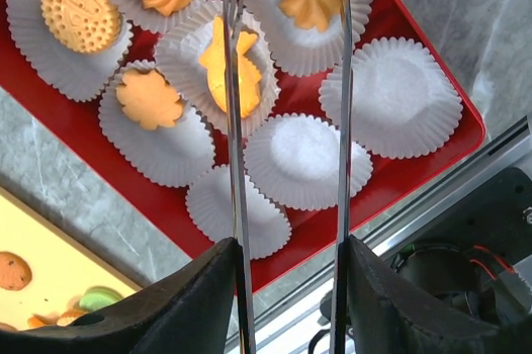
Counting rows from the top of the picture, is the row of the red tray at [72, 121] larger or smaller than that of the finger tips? smaller
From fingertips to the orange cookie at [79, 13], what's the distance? 22.0 cm
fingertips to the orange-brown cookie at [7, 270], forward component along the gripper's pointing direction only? 10.1 cm
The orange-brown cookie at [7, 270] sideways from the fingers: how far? left: 27.4 cm
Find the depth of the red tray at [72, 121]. 25.6 cm
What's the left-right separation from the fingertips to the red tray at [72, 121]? left: 14.6 cm
